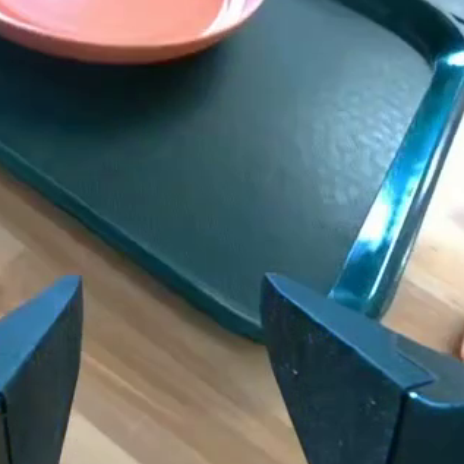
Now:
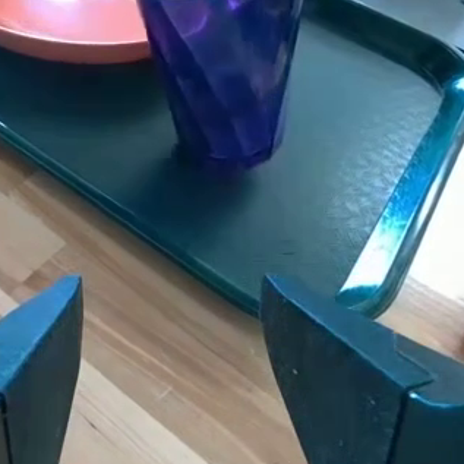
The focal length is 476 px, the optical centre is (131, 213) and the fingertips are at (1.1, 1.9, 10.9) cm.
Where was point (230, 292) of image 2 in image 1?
[209, 300]
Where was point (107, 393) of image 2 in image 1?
[79, 430]
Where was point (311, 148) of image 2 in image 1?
[295, 129]
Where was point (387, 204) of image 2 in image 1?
[377, 193]
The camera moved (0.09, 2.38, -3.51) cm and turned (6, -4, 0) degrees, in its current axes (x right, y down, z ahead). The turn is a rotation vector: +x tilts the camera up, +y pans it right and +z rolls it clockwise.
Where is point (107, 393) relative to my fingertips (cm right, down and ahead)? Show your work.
Same point in image 1: (79, 430)
Lens distortion: small
Without the rotation = (79, 430) rotated by (-6, 4, 0) degrees = (110, 492)
Disparity in y = 492 − 393 = 99 px
Pixels from centre = 492 − 213 = 279 px
Depth = (focal length × move down − pixels from centre × move ahead) / disparity = (476 × 2.38 − 279 × (-3.51)) / 99 = (1132.88 − (-979.29)) / 99 = 2112.17 / 99 = 21.3 cm
Right of the camera = (x − centre x) × depth / focal length = (107 − 131) × 21.3 / 476 = -1.1 cm
Down from the camera = (y − centre y) × depth / focal length = (393 − 213) × 21.3 / 476 = 8.1 cm
Offset = (right, down, depth) − fingertips = (-1.1, 8.1, 21.3) − (1.1, 1.9, 10.9) = (-2.2, 6.2, 10.4) cm
Would closing now pinch that exact spot? no
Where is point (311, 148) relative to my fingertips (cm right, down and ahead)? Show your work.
Same point in image 1: (295, 129)
Lens distortion: small
Without the rotation = (295, 129) rotated by (-6, 4, 0) degrees = (331, 178)
Disparity in y = 178 − 148 = 30 px
Pixels from centre = 178 − 213 = -35 px
Depth = (focal length × move down − pixels from centre × move ahead) / disparity = (476 × 2.38 − (-35) × (-3.51)) / 30 = (1132.88 − 122.85) / 30 = 1010.03 / 30 = 33.7 cm
Right of the camera = (x − centre x) × depth / focal length = (311 − 131) × 33.7 / 476 = 12.7 cm
Down from the camera = (y − centre y) × depth / focal length = (148 − 213) × 33.7 / 476 = -4.6 cm
Offset = (right, down, depth) − fingertips = (12.7, -4.6, 33.7) − (1.1, 1.9, 10.9) = (11.6, -6.5, 22.8) cm
Would closing now pinch that exact spot? no
